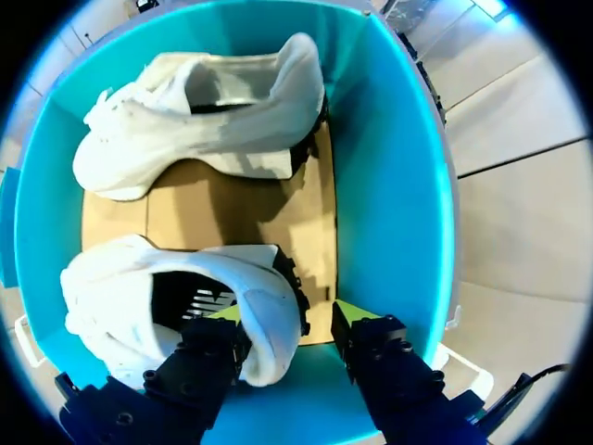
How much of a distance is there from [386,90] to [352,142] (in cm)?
6.3

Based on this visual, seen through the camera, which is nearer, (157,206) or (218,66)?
(218,66)

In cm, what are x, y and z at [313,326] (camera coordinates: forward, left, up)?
(19.1, -2.0, -10.7)

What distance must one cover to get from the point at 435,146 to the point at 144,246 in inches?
10.24

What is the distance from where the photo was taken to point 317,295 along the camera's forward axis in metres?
0.194

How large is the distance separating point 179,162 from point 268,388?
0.235 metres

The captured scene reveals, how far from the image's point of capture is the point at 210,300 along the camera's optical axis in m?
0.165

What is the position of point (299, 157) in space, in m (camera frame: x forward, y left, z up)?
(0.176, -0.004, 0.065)

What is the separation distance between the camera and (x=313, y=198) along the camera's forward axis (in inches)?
7.83

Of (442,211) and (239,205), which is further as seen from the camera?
(239,205)

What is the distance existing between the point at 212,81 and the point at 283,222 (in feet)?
0.501

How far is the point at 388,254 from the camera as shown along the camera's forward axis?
0.111m

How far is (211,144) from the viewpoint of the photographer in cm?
12.3

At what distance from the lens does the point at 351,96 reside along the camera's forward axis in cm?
14.3

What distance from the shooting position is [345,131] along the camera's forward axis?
0.167m

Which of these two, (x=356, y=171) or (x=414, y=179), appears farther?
(x=356, y=171)

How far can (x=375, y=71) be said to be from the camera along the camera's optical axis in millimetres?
98

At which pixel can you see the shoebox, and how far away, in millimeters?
[310, 213], 197 millimeters
